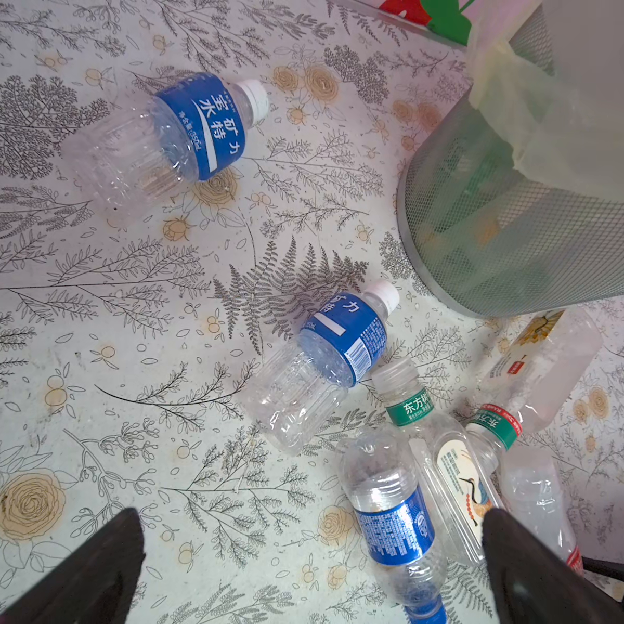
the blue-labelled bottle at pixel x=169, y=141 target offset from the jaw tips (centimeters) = left: 10, up: 9, forward: 22
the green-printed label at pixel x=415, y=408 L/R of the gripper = right
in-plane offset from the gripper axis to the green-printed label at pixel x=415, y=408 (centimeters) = right: 9, down: 11
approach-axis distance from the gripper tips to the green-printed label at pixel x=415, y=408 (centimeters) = 18
